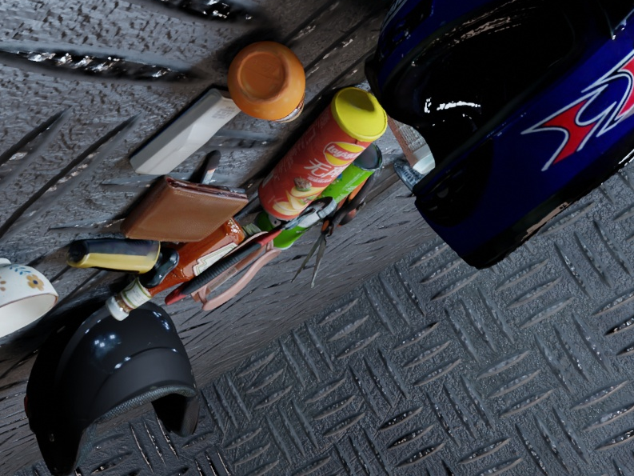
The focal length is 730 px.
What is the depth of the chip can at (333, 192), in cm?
106.5
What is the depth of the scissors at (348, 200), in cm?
117.8
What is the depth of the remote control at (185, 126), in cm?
69.9
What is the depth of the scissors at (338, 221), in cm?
108.4
